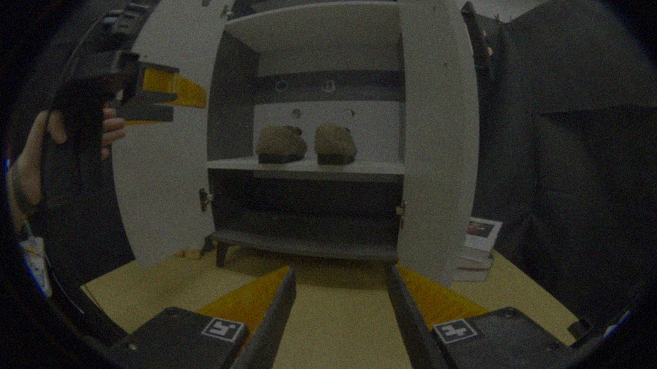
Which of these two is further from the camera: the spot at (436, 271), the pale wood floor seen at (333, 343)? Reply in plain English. Farther: the pale wood floor seen at (333, 343)
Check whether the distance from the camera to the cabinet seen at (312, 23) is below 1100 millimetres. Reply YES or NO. YES.
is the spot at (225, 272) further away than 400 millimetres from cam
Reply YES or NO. YES.
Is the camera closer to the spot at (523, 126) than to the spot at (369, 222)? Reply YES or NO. NO.
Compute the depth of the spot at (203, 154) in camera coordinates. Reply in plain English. The camera is 484 millimetres from the spot at (203, 154).
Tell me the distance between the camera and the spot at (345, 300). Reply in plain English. That's 418 millimetres.
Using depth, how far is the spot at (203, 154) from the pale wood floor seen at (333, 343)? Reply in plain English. That's roughly 527 millimetres.
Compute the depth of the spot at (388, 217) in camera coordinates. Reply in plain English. Close to 626 millimetres.
